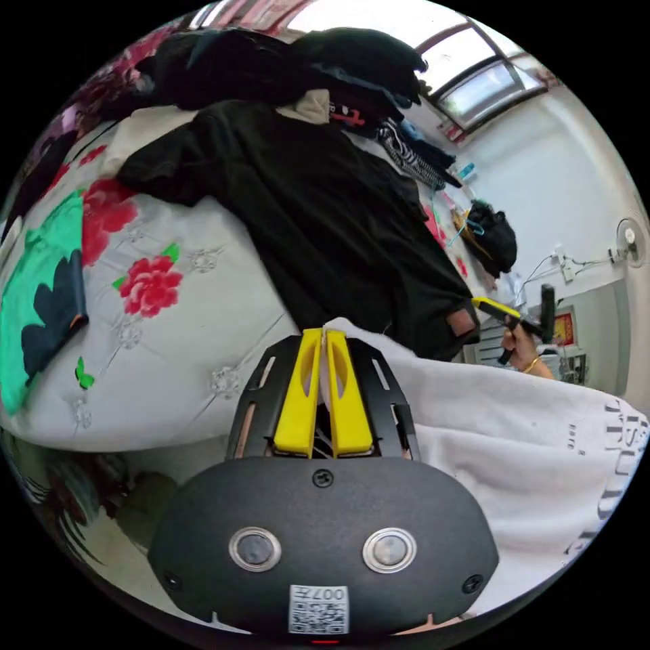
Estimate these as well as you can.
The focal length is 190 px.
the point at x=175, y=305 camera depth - 17.2 cm
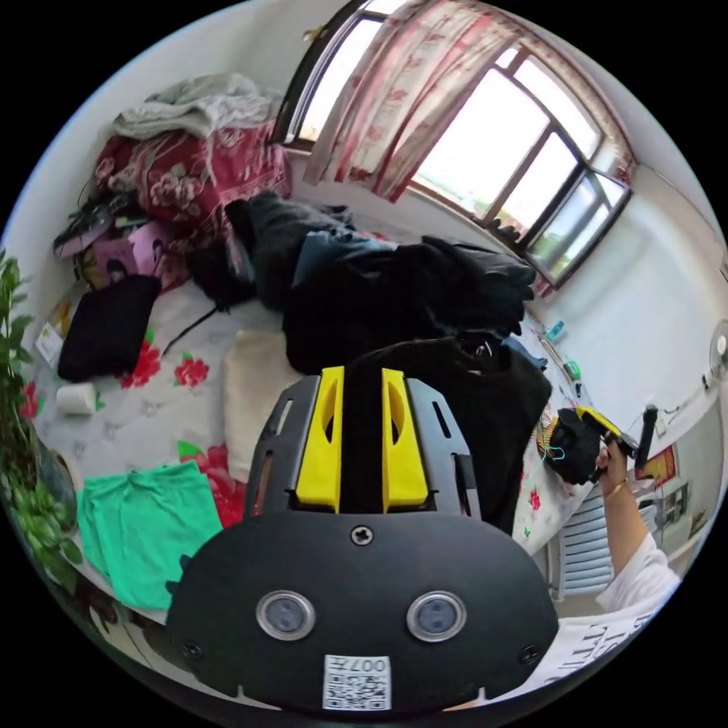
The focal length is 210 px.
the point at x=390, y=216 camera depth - 129.6 cm
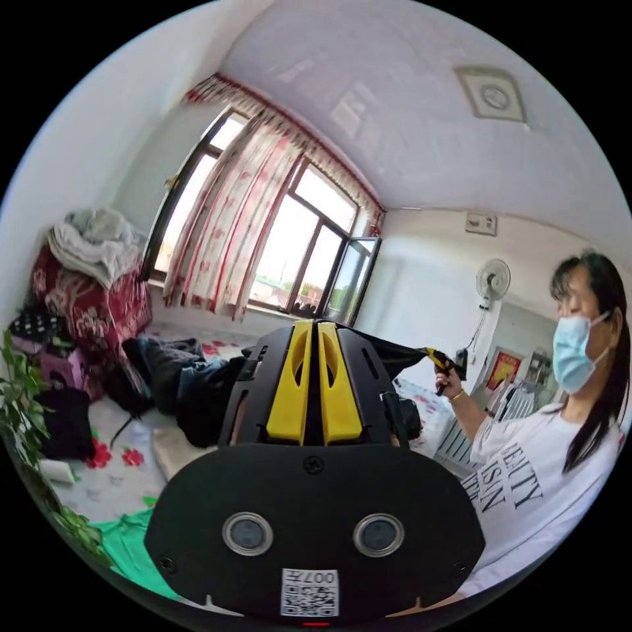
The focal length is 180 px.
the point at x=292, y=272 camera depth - 244.2 cm
